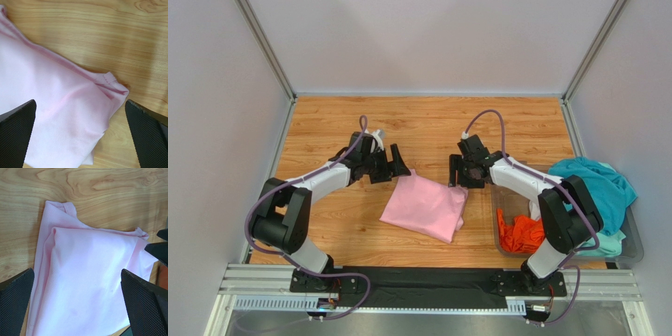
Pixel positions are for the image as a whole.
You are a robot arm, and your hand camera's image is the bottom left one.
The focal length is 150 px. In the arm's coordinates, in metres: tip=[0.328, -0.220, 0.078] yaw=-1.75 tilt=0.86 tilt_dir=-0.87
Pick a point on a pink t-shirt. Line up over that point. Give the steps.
Pink t-shirt: pixel (84, 280)
Going straight down, the gripper lands at: (55, 261)
Error right in the image ≈ 0.046 m
Error up in the image ≈ -0.036 m
Image right, in the arm's axes = (cos(yaw), sin(yaw)) = (cos(-1.75), sin(-1.75)) = (-0.178, -0.984)
Image up, in the arm's axes = (-sin(yaw), cos(yaw)) = (0.984, -0.178)
Move = error right × image right + error up × image up = 0.046 × (-0.178, -0.984) + (-0.036) × (0.984, -0.178) = (-0.044, -0.039) m
New position = tip + move = (0.328, -0.220) + (-0.044, -0.039) = (0.284, -0.259) m
Length of the move = √((-0.044)² + (-0.039)²) = 0.059 m
Lined up before the move (within 0.02 m)? 0.059 ≥ 0.02, so no
